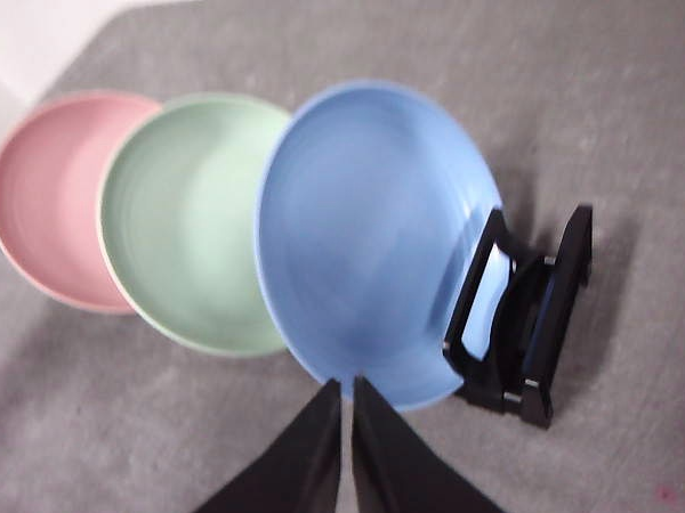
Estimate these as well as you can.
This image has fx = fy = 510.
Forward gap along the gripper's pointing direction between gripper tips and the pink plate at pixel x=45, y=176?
That'd be 13in.
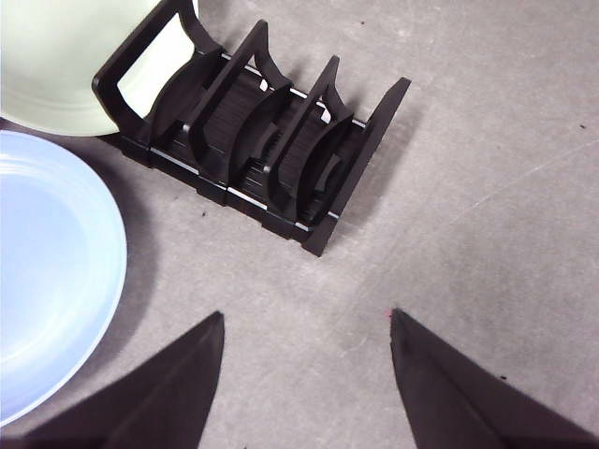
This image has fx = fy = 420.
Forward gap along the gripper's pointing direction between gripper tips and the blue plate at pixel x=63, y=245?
That'd be 6in.
